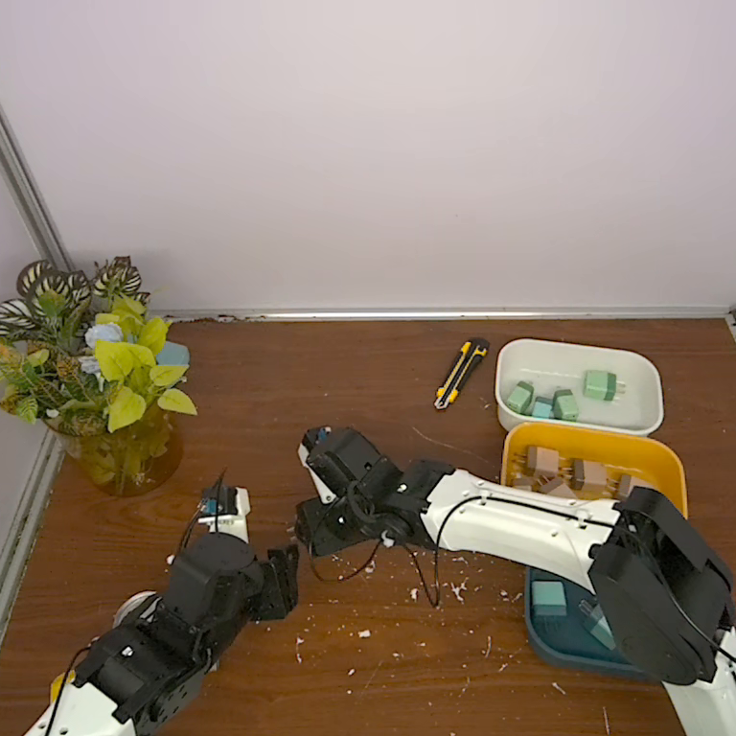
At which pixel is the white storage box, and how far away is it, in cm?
(569, 384), 111.1 cm
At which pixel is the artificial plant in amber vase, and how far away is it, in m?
(104, 370), 0.819 m
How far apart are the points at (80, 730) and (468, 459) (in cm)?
65.4
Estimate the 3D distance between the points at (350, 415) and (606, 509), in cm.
59.4
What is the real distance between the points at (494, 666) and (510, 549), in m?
0.335
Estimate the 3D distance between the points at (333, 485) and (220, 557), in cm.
15.1
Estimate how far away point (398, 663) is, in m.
0.856
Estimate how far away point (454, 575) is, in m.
0.927
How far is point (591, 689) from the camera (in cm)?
83.1
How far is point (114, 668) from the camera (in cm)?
56.7
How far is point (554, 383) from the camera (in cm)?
111.3
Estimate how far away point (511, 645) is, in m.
0.870
